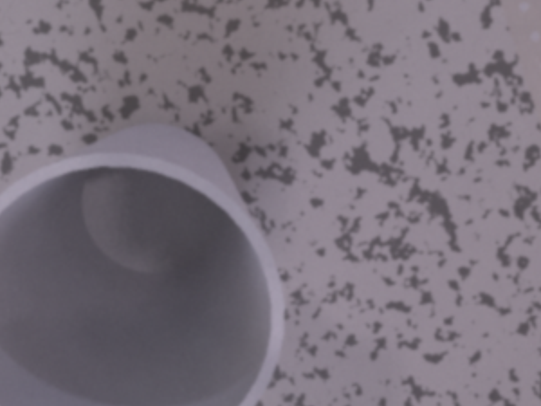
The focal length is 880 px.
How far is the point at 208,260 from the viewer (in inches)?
11.62

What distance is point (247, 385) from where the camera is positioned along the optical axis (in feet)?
0.701

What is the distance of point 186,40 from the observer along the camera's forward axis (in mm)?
288

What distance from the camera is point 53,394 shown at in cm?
22.8

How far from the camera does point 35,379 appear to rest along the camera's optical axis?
8.94 inches

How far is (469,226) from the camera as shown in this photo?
0.309 m

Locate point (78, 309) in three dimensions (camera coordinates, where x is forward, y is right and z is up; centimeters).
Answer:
(26.5, -5.8, -3.2)

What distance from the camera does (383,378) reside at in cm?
32.3

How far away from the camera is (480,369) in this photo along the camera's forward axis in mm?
323
